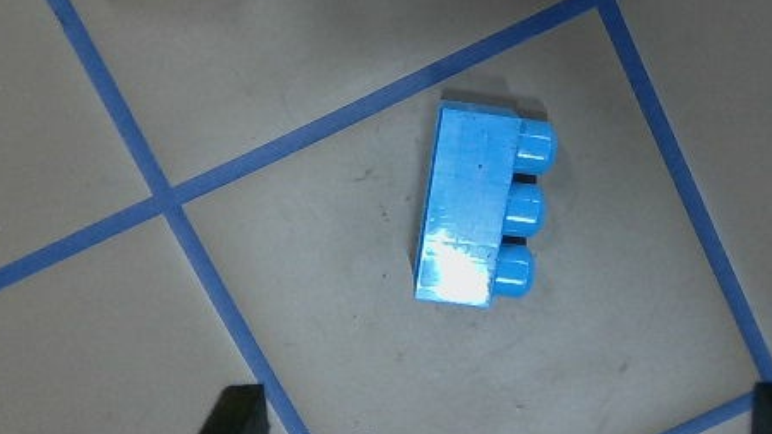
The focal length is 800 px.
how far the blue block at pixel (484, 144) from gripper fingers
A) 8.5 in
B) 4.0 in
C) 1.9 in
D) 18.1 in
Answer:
A
